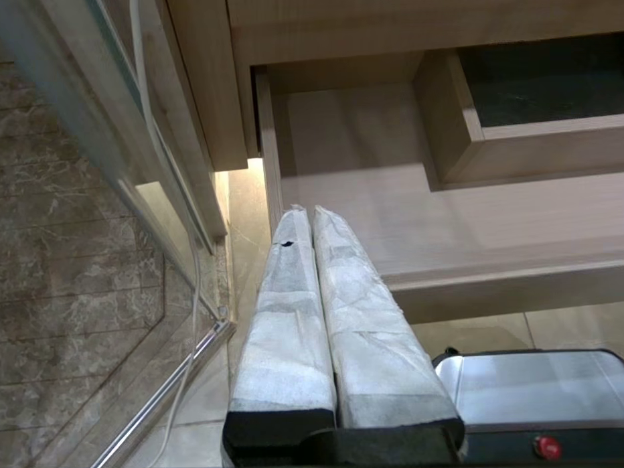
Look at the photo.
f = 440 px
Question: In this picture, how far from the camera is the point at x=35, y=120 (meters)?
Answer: 0.936

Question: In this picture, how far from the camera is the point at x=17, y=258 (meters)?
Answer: 0.817

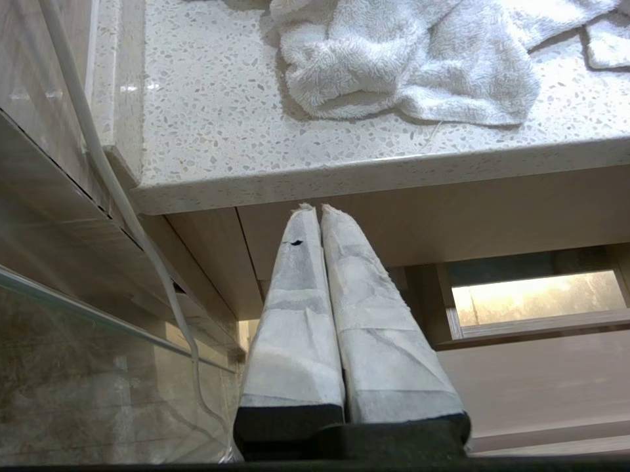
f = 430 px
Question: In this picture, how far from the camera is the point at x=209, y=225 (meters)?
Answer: 0.363

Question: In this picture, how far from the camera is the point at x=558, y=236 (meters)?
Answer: 0.558

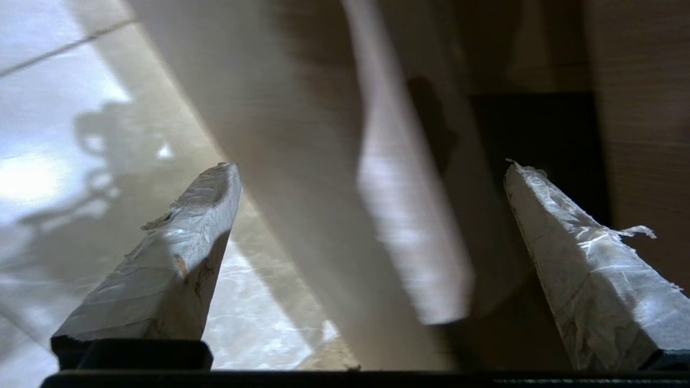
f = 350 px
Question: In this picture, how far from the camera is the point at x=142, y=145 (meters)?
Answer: 0.411

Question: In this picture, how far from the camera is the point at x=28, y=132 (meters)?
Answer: 0.365

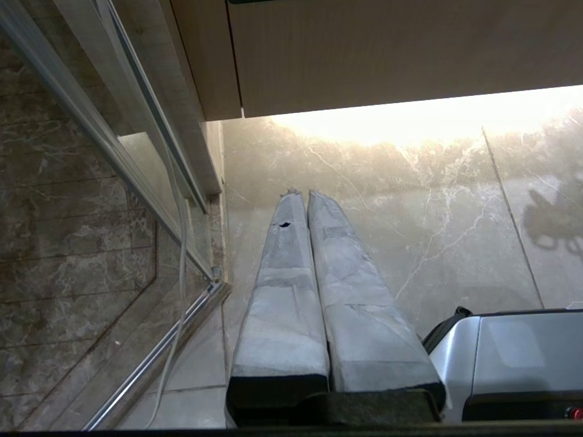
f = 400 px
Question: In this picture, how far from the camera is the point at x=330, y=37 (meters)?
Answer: 0.492

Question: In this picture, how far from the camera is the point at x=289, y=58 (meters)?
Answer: 0.514

